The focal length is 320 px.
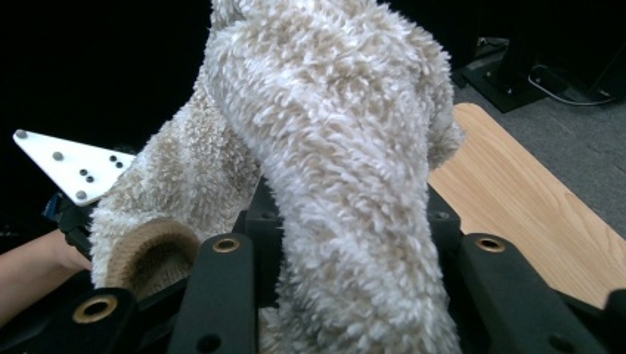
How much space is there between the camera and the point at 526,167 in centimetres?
44.3

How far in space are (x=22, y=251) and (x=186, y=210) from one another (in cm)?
32.4

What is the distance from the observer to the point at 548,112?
125.4cm

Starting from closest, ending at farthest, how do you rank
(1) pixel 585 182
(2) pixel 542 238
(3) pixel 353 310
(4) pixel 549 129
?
(3) pixel 353 310 → (2) pixel 542 238 → (1) pixel 585 182 → (4) pixel 549 129

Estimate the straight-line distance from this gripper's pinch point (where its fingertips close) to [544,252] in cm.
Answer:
37.9

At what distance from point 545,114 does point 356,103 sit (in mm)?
1510

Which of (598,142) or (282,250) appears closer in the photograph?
(282,250)

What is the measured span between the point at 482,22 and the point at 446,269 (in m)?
1.397

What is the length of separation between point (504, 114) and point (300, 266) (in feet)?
4.851

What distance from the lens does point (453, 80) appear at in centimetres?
146.0

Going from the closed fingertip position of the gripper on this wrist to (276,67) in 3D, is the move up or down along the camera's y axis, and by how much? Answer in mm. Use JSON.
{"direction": "up", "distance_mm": 33}

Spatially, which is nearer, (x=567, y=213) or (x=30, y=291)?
(x=30, y=291)

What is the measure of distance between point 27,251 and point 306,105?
38.9 cm

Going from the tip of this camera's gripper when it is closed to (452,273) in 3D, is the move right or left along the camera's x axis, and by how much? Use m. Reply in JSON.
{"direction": "right", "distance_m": 0.024}

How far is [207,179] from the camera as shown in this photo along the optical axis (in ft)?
0.388

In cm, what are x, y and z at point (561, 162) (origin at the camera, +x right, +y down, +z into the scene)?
(87.8, -4.9, 111.8)

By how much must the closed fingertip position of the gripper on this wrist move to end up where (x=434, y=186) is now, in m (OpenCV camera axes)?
(0.165, 0.007, 0.343)

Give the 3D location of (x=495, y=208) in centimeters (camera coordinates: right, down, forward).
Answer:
(23.9, 4.2, 41.7)

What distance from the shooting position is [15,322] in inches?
14.54

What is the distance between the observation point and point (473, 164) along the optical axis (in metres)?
0.463

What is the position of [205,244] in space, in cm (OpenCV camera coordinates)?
(-2.4, 1.5, 7.4)

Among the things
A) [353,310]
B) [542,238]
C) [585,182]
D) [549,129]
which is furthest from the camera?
[549,129]

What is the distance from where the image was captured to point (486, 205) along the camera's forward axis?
0.422 metres

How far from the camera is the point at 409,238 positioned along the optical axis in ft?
0.215

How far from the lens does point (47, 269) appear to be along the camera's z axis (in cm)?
32.5

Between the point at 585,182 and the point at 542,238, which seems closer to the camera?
the point at 542,238

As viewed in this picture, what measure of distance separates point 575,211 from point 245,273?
1.551 feet
